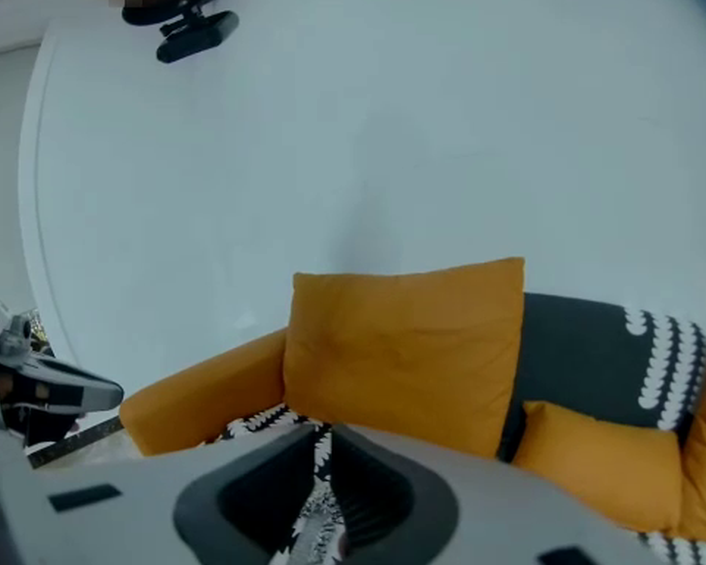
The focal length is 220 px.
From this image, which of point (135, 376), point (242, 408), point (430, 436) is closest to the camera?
point (430, 436)

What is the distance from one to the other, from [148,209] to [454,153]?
132.3cm

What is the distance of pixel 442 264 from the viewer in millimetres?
519

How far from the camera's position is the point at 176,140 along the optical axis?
3.008ft

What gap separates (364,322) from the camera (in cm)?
43.0

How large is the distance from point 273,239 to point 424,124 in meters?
0.666

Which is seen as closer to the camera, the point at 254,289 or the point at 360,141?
the point at 360,141

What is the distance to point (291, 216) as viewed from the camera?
78.6 cm

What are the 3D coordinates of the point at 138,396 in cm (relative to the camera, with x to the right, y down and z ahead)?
(-45.6, 23.6, 30.3)

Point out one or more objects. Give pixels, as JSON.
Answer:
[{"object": "smaller orange cushion", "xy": [599, 461]}, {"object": "blanket", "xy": [313, 501]}]

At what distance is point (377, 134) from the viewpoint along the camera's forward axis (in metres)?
0.538

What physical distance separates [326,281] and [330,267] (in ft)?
0.620

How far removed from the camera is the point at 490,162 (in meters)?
0.411

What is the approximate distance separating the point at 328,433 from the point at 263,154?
3.268 ft

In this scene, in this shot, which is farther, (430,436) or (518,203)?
(518,203)

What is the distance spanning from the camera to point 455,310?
1.195 ft

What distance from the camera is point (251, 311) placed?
3.604 feet

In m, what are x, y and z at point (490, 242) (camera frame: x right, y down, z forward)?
(0.294, -0.089, 0.445)
